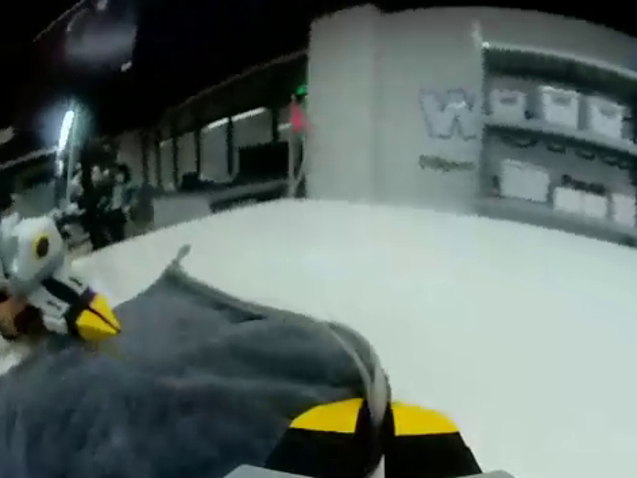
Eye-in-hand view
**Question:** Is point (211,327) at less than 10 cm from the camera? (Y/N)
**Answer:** N

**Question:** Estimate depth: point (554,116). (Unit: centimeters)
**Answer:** 120.8 cm

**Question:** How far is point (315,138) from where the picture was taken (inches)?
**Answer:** 104.5 in

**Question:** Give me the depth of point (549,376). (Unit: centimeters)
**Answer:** 14.8 cm

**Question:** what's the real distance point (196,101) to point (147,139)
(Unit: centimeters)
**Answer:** 146.9 cm

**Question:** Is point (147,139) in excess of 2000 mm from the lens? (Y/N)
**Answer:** Y

